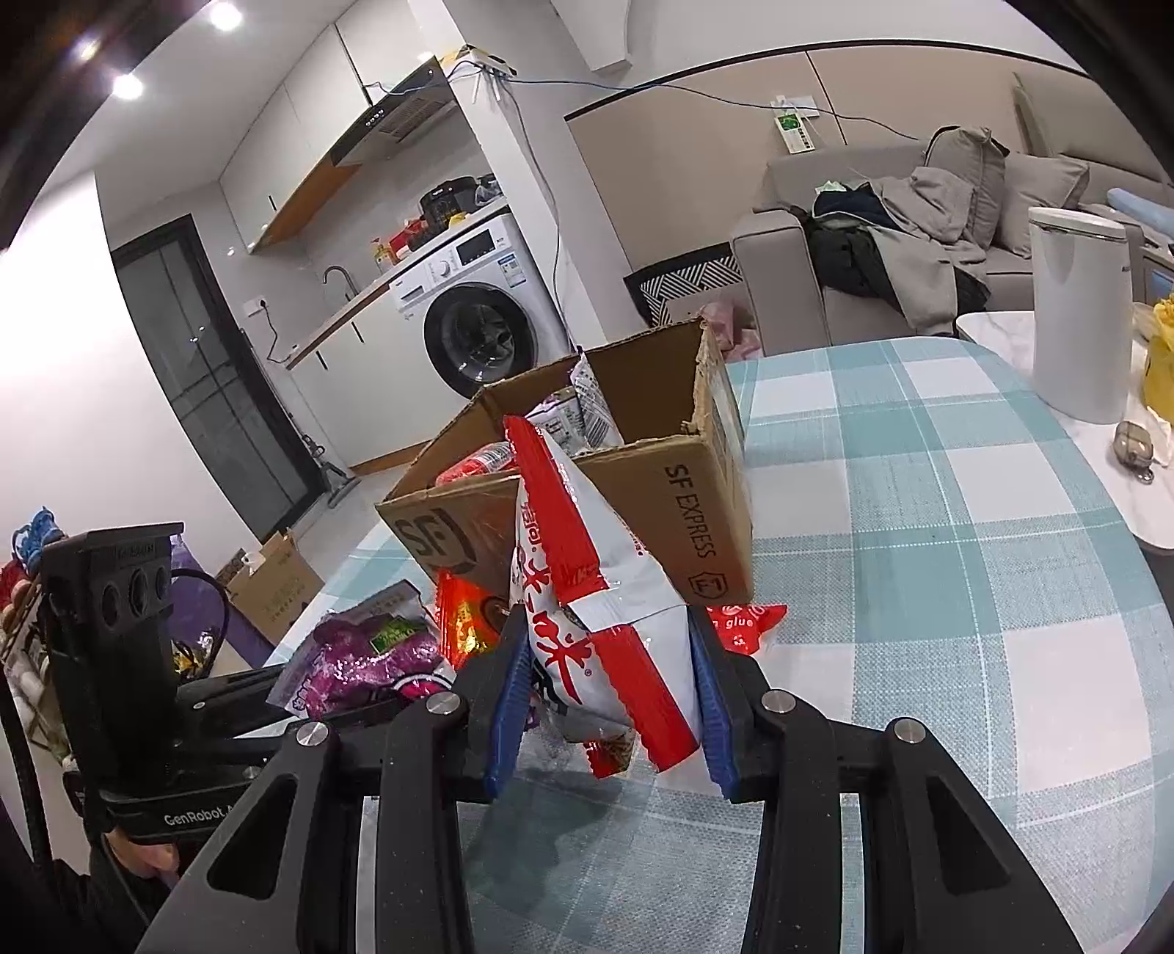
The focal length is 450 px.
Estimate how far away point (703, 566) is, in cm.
22.5
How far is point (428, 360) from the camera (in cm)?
190.4
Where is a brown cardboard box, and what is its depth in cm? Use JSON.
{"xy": [275, 594], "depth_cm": 131.5}
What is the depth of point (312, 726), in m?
0.065
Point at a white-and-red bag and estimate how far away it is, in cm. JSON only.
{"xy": [621, 667], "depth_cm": 9.9}
